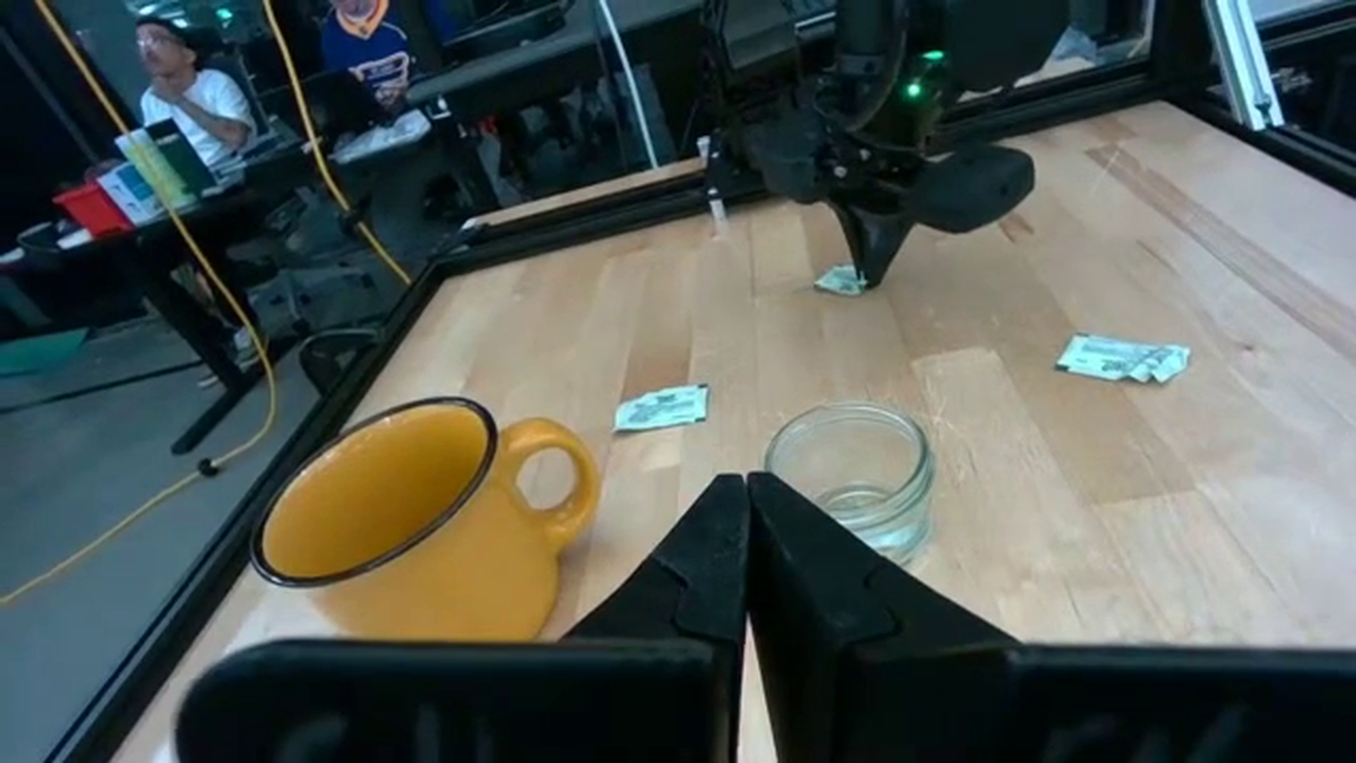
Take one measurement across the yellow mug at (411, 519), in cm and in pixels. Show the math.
Real size ≈ 15.1 cm
Endpoints: (263, 519), (592, 519)
Size in pixels = 592 - 263 = 329 px
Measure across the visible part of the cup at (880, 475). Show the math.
Real size ≈ 7.2 cm
Endpoints: (800, 416), (930, 512)
Size in pixels = sqrt((930 - 800)^2 + (512 - 416)^2) = 162 px
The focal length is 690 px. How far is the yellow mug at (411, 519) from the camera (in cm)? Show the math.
Distance = focal length * real size / size in pixels = 690 * 15.1 / 329 = 31.7 cm
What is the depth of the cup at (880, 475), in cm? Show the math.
Distance = focal length * real size / size in pixels = 690 * 7.2 / 162 = 30.7 cm
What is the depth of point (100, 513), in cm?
240.8
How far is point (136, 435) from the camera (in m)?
2.860
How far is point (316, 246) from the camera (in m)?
3.272
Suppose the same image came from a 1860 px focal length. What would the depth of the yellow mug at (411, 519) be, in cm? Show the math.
Distance = focal length * real size / size in pixels = 1860 * 15.1 / 329 = 85.4 cm
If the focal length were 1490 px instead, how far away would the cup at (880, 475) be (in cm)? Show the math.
Distance = focal length * real size / size in pixels = 1490 * 7.2 / 162 = 66.2 cm
